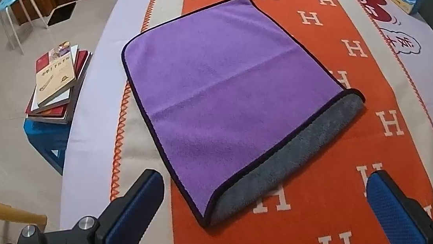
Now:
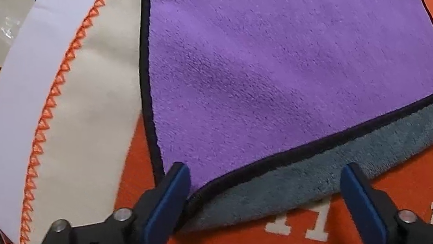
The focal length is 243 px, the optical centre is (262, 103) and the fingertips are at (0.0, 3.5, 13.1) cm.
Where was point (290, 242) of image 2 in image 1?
[270, 215]
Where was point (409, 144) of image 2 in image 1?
[314, 141]
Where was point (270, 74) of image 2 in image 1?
[223, 137]
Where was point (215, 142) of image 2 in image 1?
[210, 177]
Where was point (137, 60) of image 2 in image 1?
[158, 154]
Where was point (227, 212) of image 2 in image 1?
[228, 206]
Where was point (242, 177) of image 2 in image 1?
[227, 186]
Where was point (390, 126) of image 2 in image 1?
[296, 137]
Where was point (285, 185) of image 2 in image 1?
[251, 183]
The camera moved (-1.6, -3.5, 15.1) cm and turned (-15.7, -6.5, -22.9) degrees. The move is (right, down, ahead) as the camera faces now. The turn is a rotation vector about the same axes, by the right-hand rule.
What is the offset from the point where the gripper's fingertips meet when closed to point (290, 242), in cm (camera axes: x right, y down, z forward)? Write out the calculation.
In image 1: (270, 215)
Lens distortion: large, but it mostly cancels out here
With the camera's turn undone = (270, 215) rotated by (15.7, 6.5, 22.9) degrees = (267, 143)
Shift in y = 143 − 242 = -99 px
Pixels from centre = 143 − 103 = 40 px
Depth = (focal length × move down − pixels from centre × move ahead) ÷ shift = (243 × (-3.5) − 40 × 15.1) ÷ (-99) = (-850.5 − 604) ÷ (-99) = -1454.5 ÷ (-99) = 14.7 cm
Right of the camera ≈ 2.0 cm
Down from the camera ≈ 9.6 cm
From the fingertips = (right, down, depth) − fingertips = (2.0, 9.6, 14.7) − (0.0, 3.5, 13.1) = (2.0, 6.1, 1.6) cm
Between the fingers? no
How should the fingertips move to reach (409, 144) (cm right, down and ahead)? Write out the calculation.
In image 1: (314, 141)
Lens distortion: too large to triangulate
Depth by eye ≈ 15.6 cm
Right of the camera ≈ 11.1 cm
Down from the camera ≈ 3.1 cm
From the fingertips = (right, down, depth) − fingertips = (11.1, 3.1, 15.6) − (0.0, 3.5, 13.1) = (11.1, -0.4, 2.5) cm
Between the fingers? no
